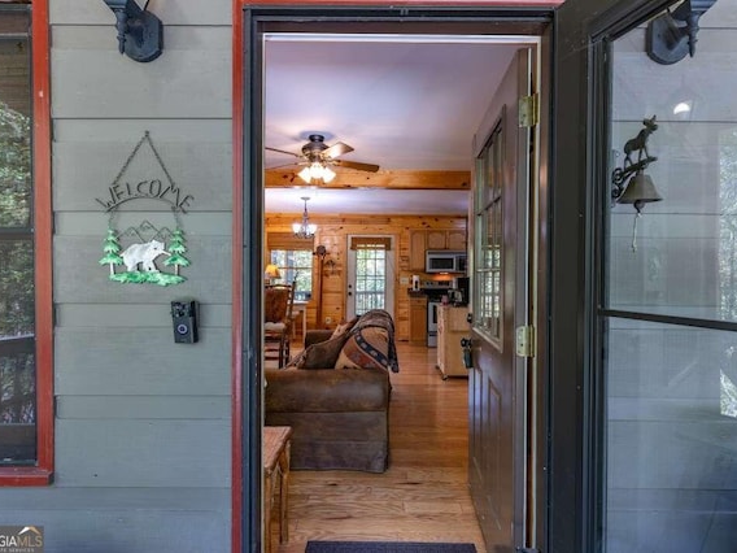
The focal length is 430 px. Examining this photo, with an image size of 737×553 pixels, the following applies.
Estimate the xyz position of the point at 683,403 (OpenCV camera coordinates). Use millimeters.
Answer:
(838, 337, 1118)

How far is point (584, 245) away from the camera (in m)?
1.07

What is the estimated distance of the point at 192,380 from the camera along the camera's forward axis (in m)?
1.23

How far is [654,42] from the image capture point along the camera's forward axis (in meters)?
1.02

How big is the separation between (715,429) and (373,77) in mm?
2082

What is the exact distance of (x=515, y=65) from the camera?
1498 millimetres

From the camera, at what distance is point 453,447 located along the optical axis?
324 cm

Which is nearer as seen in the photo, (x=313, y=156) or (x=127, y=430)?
(x=127, y=430)

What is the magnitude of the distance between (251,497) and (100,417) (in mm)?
489

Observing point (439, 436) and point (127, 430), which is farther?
point (439, 436)

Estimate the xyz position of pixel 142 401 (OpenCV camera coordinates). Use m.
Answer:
(-0.65, 0.36, 1.24)

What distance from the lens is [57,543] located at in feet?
4.13

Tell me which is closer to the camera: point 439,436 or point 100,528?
point 100,528

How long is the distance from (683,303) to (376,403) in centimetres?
213

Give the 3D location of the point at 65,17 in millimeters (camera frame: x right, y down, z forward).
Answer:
(-852, -729, 1223)

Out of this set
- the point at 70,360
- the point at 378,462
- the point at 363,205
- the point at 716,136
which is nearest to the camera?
the point at 716,136

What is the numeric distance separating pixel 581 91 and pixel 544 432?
0.95m

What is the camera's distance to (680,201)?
3.55 ft

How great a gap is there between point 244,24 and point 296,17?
0.15 meters

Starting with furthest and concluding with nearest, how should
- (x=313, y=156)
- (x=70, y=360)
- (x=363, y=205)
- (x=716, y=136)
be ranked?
(x=363, y=205)
(x=313, y=156)
(x=70, y=360)
(x=716, y=136)

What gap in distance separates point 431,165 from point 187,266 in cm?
337

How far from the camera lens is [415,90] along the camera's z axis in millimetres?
2428

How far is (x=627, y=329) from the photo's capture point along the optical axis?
107 cm
